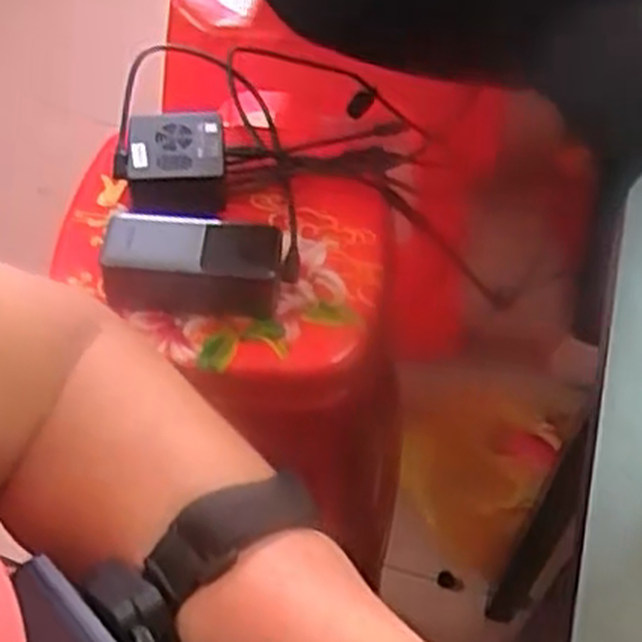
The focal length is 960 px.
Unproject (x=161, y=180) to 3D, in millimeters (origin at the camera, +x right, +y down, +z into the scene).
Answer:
(-125, -110, 751)

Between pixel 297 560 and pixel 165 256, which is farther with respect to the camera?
pixel 165 256

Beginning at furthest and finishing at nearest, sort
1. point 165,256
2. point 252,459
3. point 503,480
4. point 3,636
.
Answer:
1. point 503,480
2. point 165,256
3. point 252,459
4. point 3,636

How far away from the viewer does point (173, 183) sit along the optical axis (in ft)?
2.454

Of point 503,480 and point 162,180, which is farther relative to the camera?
point 503,480

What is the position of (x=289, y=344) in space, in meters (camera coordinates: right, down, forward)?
(-0.023, 0.017, 0.713)

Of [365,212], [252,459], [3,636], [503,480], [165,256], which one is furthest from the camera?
[503,480]

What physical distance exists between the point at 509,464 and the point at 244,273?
349 mm

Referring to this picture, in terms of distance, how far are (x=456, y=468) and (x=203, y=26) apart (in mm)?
489

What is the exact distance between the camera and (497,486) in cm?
92.4

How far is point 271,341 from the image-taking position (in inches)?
28.16

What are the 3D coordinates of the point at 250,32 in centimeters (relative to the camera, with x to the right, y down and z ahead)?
(-6.8, -27.7, 93.5)

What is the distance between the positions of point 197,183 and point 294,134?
0.262 m

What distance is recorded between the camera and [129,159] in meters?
0.759

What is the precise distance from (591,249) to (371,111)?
35.8 centimetres

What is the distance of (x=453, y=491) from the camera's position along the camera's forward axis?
3.095 ft

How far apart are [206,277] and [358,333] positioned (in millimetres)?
119

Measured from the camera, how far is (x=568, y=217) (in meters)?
1.116

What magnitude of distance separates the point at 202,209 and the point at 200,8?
0.310 meters

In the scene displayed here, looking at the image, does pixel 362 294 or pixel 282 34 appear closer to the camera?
pixel 362 294

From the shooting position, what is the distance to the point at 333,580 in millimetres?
290

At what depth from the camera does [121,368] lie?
1.165 feet

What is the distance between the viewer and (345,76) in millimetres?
937
